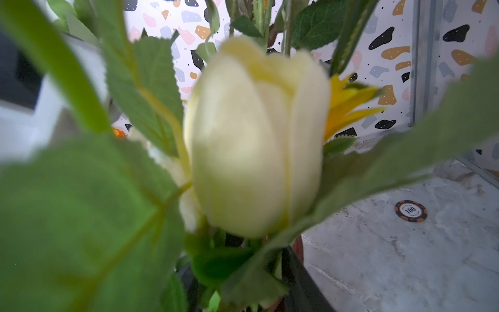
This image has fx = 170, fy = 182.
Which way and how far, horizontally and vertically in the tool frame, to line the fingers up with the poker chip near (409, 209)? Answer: 274 millimetres to the right, 120 millimetres down
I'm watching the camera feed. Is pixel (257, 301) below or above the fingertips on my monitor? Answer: below
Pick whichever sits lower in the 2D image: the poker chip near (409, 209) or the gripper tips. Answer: the gripper tips
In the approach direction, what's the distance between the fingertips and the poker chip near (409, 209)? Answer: 164 millimetres
